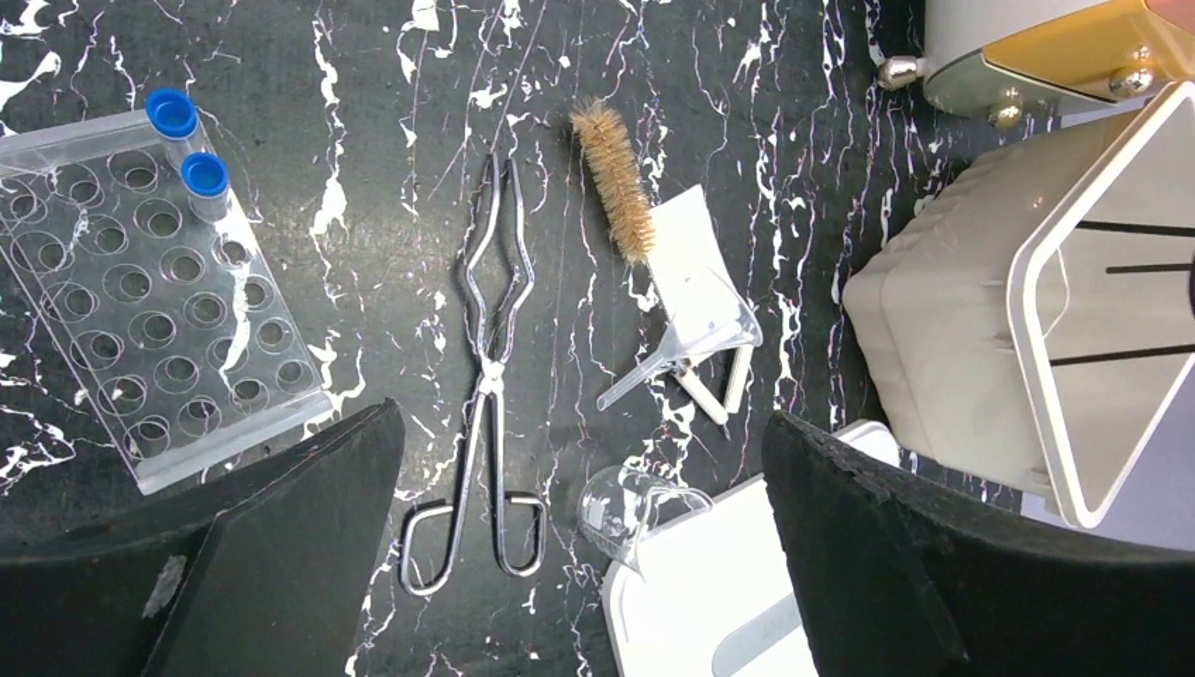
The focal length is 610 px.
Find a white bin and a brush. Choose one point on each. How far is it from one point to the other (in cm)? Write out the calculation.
White bin: pixel (1002, 299), depth ≈ 35.4 cm
Brush: pixel (599, 127), depth ≈ 33.4 cm
Gap in the image plane ≈ 25.4 cm
Depth gap = 35.4 - 33.4 = 2.0 cm
Distance = sqrt(gap in the image plane^2 + depth gap^2) = sqrt(25.4^2 + 2.0^2) = 25.5 cm
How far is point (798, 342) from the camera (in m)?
0.460
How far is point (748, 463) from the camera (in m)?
0.442
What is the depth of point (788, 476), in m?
0.129
